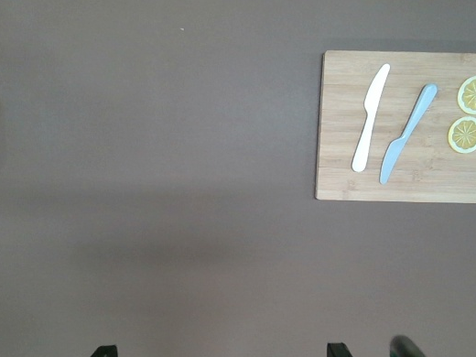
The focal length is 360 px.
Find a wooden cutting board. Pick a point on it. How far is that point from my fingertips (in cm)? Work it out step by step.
Where the fingertips would meet: at (222, 349), depth ≈ 16.4 cm
Wooden cutting board: at (431, 173), depth ≈ 59.2 cm
Forward = object depth - fingertip depth = 59.2 - 16.4 = 42.8 cm
Right of the fingertips ≈ 32.3 cm
Down from the fingertips ≈ -13.9 cm
Total distance = √(forward² + right² + down²) = √(42.8² + 32.3² + (-13.9)²) = 55.4 cm
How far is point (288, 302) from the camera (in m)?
0.65
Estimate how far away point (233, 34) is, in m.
0.56
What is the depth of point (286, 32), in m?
0.56
